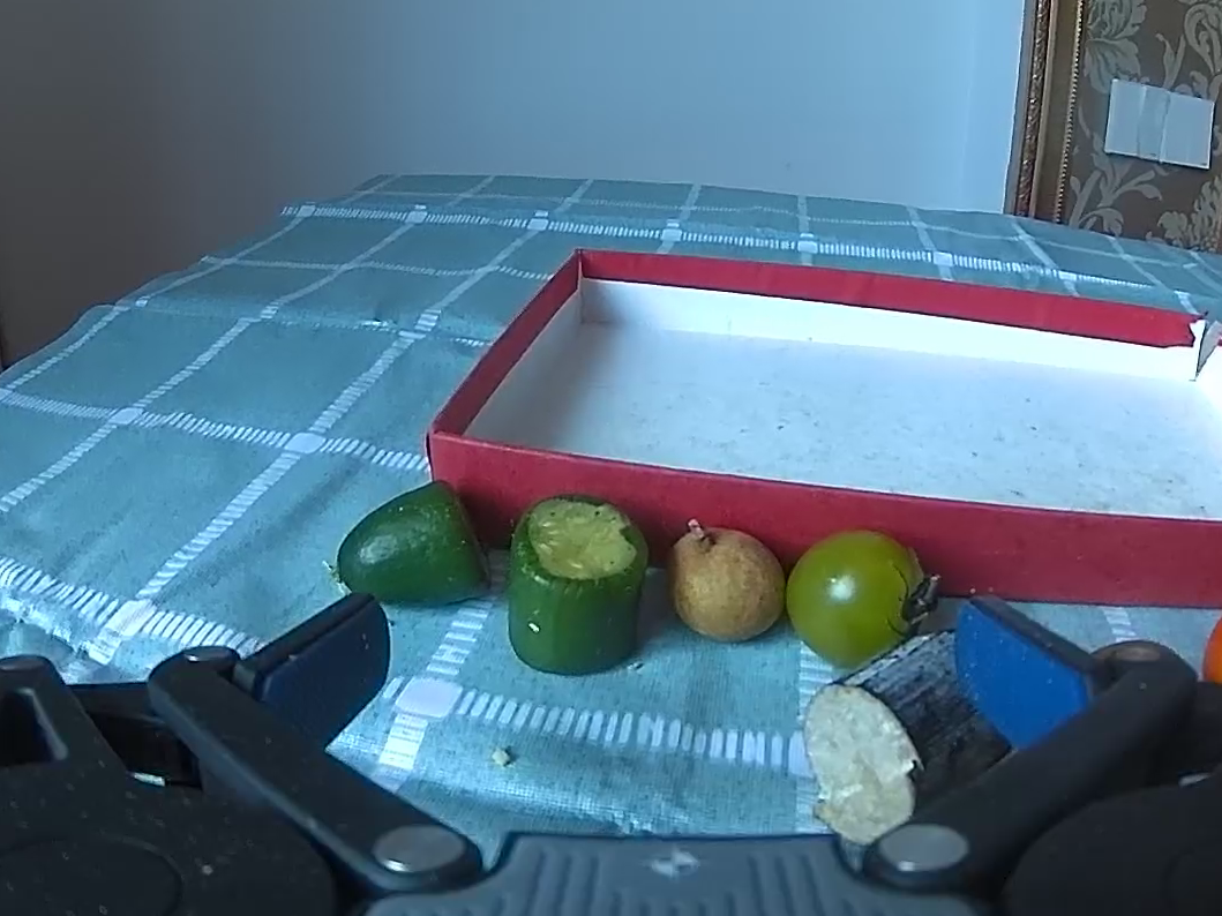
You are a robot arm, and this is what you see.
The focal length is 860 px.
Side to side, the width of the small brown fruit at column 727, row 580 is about 2.8 centimetres.
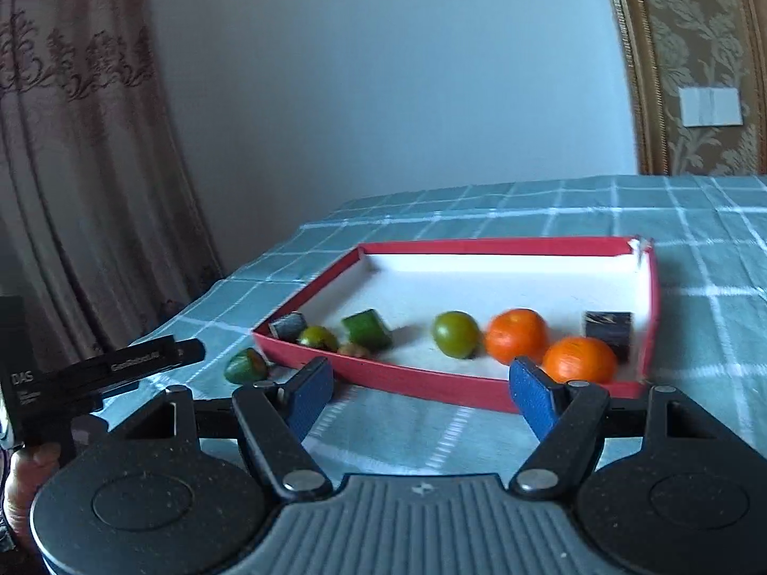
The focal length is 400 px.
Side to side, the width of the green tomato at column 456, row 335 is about 3.6 centimetres.
